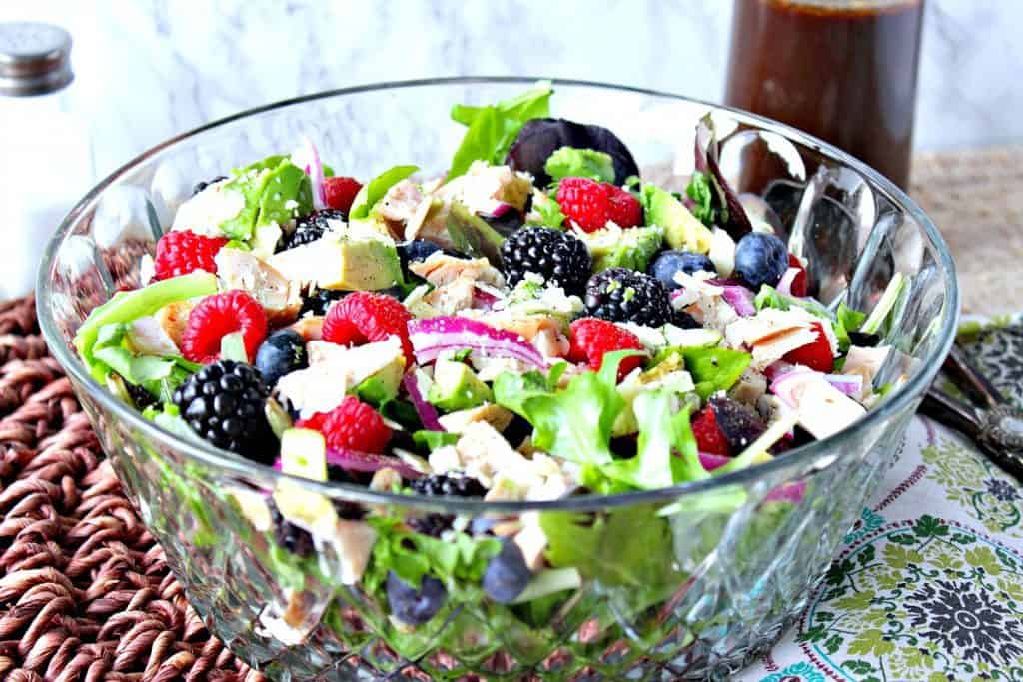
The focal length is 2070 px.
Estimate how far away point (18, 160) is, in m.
0.735
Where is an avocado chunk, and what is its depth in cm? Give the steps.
Pixel: (343, 261)
Endpoints: (269, 262), (400, 261)
Apparent size = sqrt((400 - 269)^2 + (262 - 261)^2) = 131 px
Physical size: about 3.5 cm
Distance from the camera = focal length * physical size / apparent size = 2070 * 3.5 / 131 = 55.3 cm
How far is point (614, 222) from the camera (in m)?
0.591
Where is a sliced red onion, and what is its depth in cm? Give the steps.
Pixel: (470, 340)
Endpoints: (409, 332), (542, 354)
Apparent size = sqrt((542 - 409)^2 + (354 - 332)^2) = 135 px
Physical size: about 3.4 cm
Distance from the camera = focal length * physical size / apparent size = 2070 * 3.4 / 135 = 52.1 cm
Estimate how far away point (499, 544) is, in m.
0.446
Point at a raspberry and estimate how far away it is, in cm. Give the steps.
Pixel: (368, 322)
Endpoints: (327, 317), (408, 325)
Apparent size = sqrt((408 - 327)^2 + (325 - 317)^2) = 81 px
Physical size: about 2.0 cm
Distance from the camera = focal length * physical size / apparent size = 2070 * 2.0 / 81 = 51.1 cm
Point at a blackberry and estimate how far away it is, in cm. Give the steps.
Pixel: (228, 409)
Endpoints: (196, 373), (272, 459)
Apparent size = sqrt((272 - 196)^2 + (459 - 373)^2) = 115 px
Physical size: about 2.7 cm
Distance from the camera = focal length * physical size / apparent size = 2070 * 2.7 / 115 = 48.6 cm
